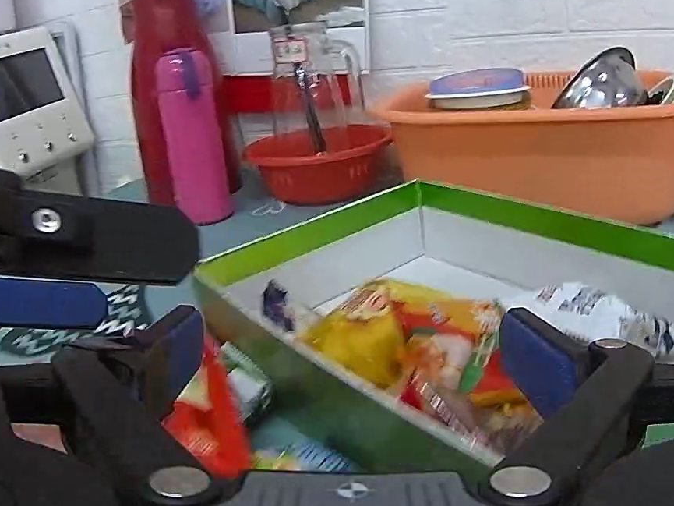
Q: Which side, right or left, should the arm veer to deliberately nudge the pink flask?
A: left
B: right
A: A
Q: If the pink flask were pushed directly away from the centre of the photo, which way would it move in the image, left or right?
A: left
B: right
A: A
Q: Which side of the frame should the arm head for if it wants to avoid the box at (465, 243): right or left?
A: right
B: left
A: B
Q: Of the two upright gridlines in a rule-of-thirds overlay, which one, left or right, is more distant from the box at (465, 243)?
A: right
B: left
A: B
